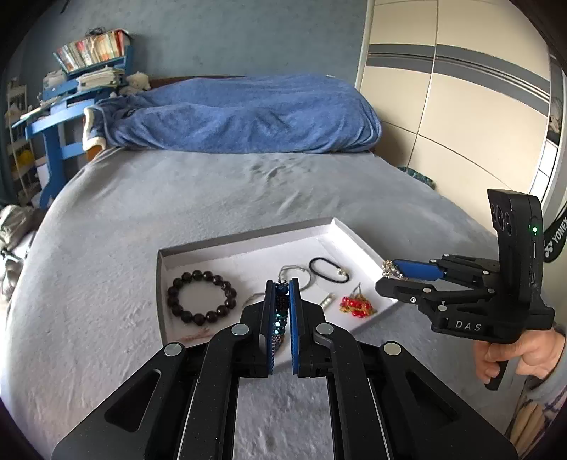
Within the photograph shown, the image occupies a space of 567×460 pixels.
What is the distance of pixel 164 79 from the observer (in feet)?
3.46

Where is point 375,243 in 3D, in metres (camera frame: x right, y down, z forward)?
(0.176, 0.020, 0.394)

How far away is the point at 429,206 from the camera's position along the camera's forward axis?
0.59 metres

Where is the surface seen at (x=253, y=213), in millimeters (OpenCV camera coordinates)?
(-60, -40, 428)

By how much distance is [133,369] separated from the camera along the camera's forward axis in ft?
0.50

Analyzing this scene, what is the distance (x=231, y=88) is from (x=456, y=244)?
1112 millimetres

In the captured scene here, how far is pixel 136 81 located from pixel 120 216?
4.169ft

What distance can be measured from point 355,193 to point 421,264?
42.4 centimetres

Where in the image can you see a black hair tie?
(329, 270)

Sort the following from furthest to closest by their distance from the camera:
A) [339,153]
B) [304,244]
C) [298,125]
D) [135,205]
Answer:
1. [339,153]
2. [298,125]
3. [135,205]
4. [304,244]

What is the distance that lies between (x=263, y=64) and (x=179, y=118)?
102.9cm

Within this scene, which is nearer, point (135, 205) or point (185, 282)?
point (185, 282)

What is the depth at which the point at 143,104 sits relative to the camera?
2.498ft

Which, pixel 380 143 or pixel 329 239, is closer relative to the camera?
pixel 329 239

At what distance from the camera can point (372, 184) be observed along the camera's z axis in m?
0.67

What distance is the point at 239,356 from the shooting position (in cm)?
6.5

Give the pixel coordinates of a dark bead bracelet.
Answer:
[202,296]

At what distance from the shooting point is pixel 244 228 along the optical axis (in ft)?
1.26

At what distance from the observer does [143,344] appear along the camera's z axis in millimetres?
180
